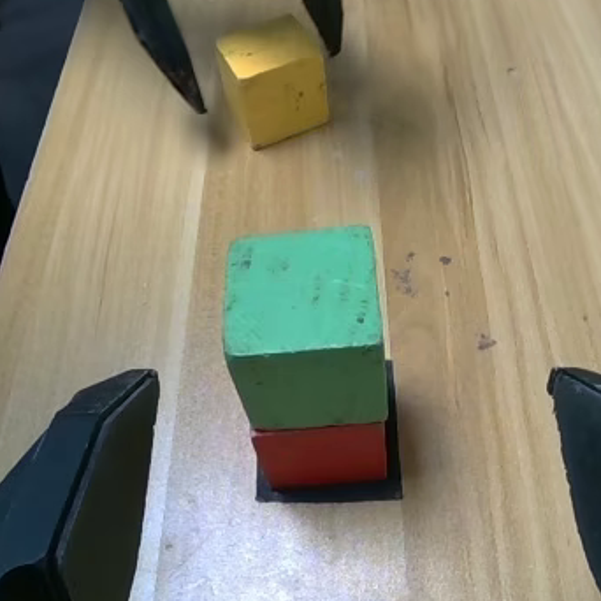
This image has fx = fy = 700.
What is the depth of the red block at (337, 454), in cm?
21.5
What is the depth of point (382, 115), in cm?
33.3
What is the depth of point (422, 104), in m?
0.33
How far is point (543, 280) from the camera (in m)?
0.26
